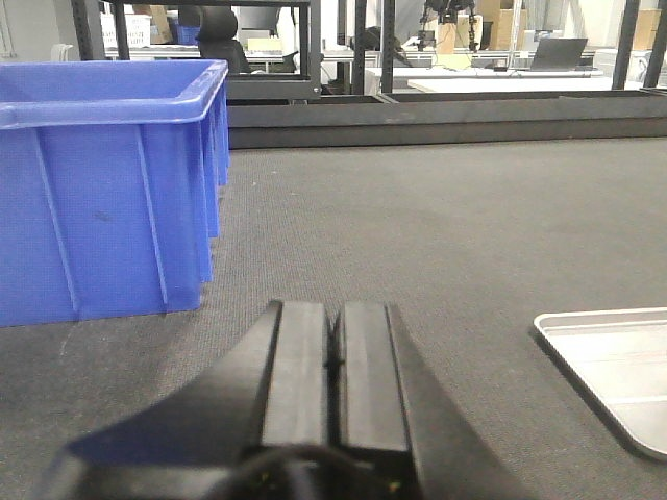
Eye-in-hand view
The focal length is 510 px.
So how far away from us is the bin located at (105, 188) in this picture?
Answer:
36.2 cm
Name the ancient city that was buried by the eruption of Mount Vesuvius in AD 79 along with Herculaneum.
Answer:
Pompeii was buried by the eruption along with Herculaneum.
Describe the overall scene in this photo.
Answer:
A gripper points out over a dark grey work surface, with a large plastic bin on the left and a shallow light-coloured tray at the right edge. Behind the surface is a cluttered workspace with tables, a chair, an open laptop and cardboard boxes.
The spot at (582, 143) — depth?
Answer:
103.9 cm
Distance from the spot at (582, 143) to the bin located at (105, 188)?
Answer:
96.2 cm
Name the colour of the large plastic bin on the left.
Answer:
The large plastic bin is blue.
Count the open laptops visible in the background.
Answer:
There is one open laptop in the background.
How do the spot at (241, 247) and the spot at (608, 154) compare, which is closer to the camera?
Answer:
The spot at (241, 247)
